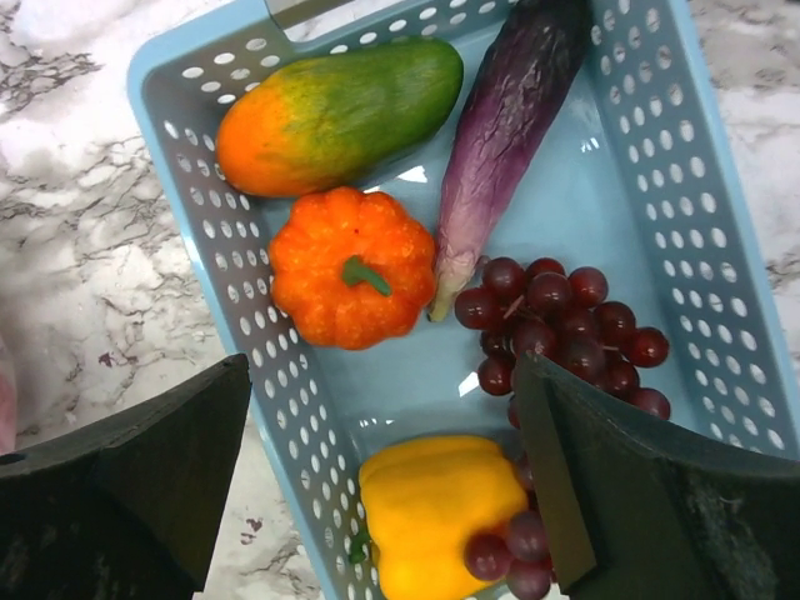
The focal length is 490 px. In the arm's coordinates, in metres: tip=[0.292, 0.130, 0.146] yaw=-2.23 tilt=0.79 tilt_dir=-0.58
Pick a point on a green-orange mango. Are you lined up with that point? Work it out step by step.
Green-orange mango: pixel (333, 115)
Spot straight below the gripper: (407, 331)
Gap right in the picture ≈ -0.029 m
Gap up in the picture ≈ 0.094 m
Picture right, in the arm's axes = (cos(yaw), sin(yaw)) = (cos(-2.23), sin(-2.23)) = (-0.612, -0.790)
Picture up, in the arm's axes = (-sin(yaw), cos(yaw)) = (0.790, -0.612)
Move = gap right × picture right + gap up × picture up = -0.029 × (-0.612, -0.790) + 0.094 × (0.790, -0.612) = (0.092, -0.035) m
Goal = tip + move = (0.292, 0.130) + (0.092, -0.035) = (0.384, 0.095) m
Length of the move = √(0.092² + (-0.035)²) = 0.098 m
Lined up (within 0.02 m)? 0.098 ≥ 0.02, so no
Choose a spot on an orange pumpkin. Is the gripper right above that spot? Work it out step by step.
Orange pumpkin: pixel (350, 264)
Spot straight below the gripper: (407, 331)
Gap right in the picture ≈ -0.023 m
Gap up in the picture ≈ 0.031 m
Picture right, in the arm's axes = (cos(yaw), sin(yaw)) = (cos(-2.23), sin(-2.23)) = (-0.612, -0.790)
Picture up, in the arm's axes = (-sin(yaw), cos(yaw)) = (0.790, -0.612)
Move = gap right × picture right + gap up × picture up = -0.023 × (-0.612, -0.790) + 0.031 × (0.790, -0.612) = (0.039, -0.001) m
Goal = tip + move = (0.292, 0.130) + (0.039, -0.001) = (0.331, 0.129) m
Length of the move = √(0.039² + (-0.001)²) = 0.039 m
Lined up (within 0.02 m)? 0.039 ≥ 0.02, so no
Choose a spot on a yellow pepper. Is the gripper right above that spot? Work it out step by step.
Yellow pepper: pixel (438, 506)
Spot straight below the gripper: (407, 331)
Gap right in the picture ≈ 0.015 m
Gap up in the picture ≈ -0.078 m
Picture right, in the arm's axes = (cos(yaw), sin(yaw)) = (cos(-2.23), sin(-2.23)) = (-0.612, -0.790)
Picture up, in the arm's axes = (-sin(yaw), cos(yaw)) = (0.790, -0.612)
Move = gap right × picture right + gap up × picture up = 0.015 × (-0.612, -0.790) + (-0.078) × (0.790, -0.612) = (-0.071, 0.036) m
Goal = tip + move = (0.292, 0.130) + (-0.071, 0.036) = (0.221, 0.166) m
Length of the move = √((-0.071)² + 0.036²) = 0.080 m
Lined up (within 0.02 m)? 0.080 ≥ 0.02, so no
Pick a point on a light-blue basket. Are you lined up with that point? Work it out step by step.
Light-blue basket: pixel (719, 188)
Spot straight below the gripper: (407, 331)
Gap right in the picture ≈ 0.123 m
Gap up in the picture ≈ 0.059 m
Picture right, in the arm's axes = (cos(yaw), sin(yaw)) = (cos(-2.23), sin(-2.23)) = (-0.612, -0.790)
Picture up, in the arm's axes = (-sin(yaw), cos(yaw)) = (0.790, -0.612)
Move = gap right × picture right + gap up × picture up = 0.123 × (-0.612, -0.790) + 0.059 × (0.790, -0.612) = (-0.029, -0.133) m
Goal = tip + move = (0.292, 0.130) + (-0.029, -0.133) = (0.263, -0.003) m
Length of the move = √((-0.029)² + (-0.133)²) = 0.136 m
Lined up (within 0.02 m)? 0.136 ≥ 0.02, so no
